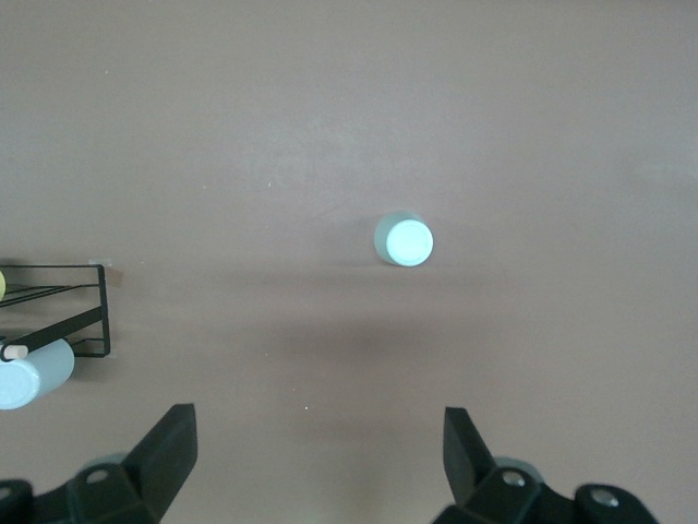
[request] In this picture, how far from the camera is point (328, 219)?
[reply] 582 millimetres
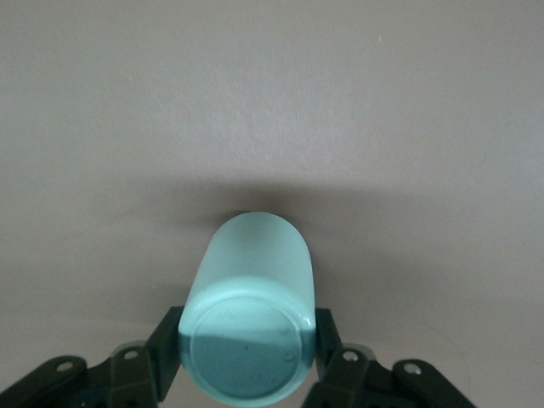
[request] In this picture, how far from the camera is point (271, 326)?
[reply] 126 millimetres
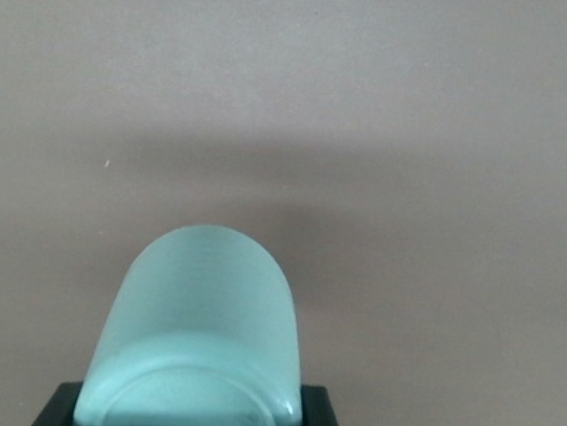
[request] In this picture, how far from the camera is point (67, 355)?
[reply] 455 millimetres
